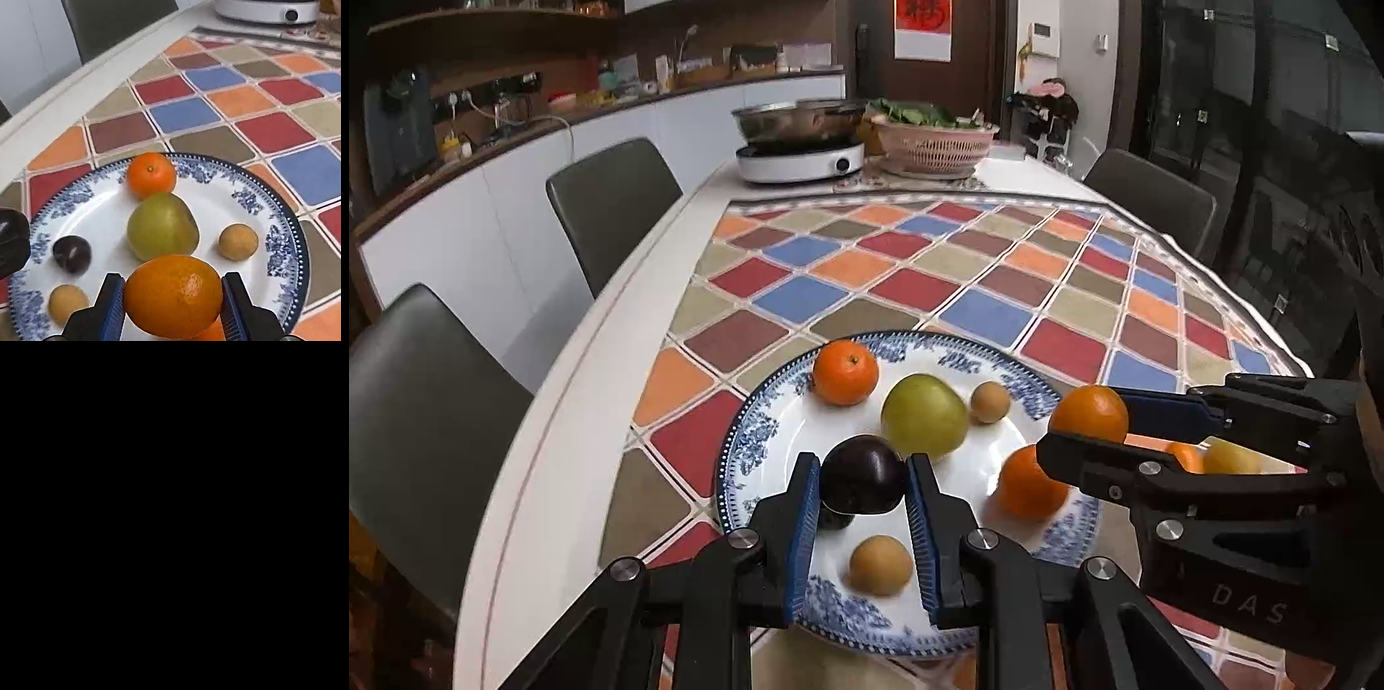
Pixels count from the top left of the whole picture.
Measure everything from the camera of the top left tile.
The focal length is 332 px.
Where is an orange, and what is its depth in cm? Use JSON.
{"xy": [173, 297], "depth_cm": 10.4}
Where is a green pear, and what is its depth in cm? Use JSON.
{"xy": [162, 227], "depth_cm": 21.1}
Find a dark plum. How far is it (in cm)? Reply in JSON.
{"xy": [3, 225], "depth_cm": 13.6}
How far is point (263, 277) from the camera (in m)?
0.211
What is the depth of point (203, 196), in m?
0.274
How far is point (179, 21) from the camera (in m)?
0.683
